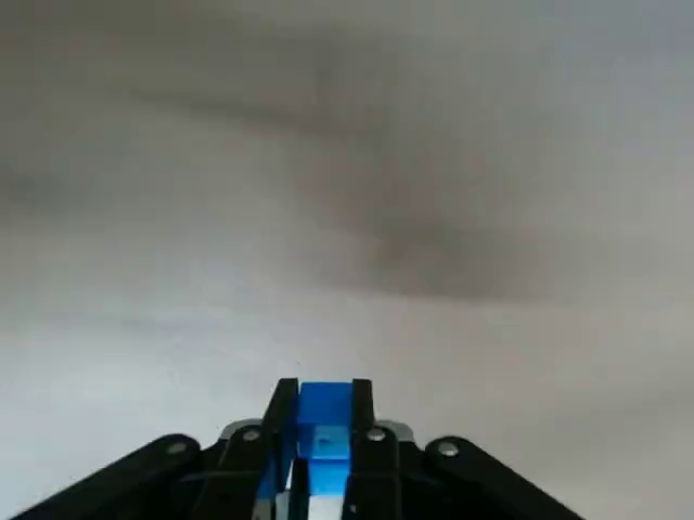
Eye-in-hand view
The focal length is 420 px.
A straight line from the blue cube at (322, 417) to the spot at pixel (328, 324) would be 11 cm long.
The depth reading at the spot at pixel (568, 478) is 31 cm.
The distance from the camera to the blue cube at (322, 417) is 14 cm.
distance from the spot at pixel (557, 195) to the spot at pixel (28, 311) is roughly 29 cm
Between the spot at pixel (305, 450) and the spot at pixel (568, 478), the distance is 27 cm.
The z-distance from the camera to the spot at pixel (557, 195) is 21 cm.
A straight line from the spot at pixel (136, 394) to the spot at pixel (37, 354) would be 6 cm long.
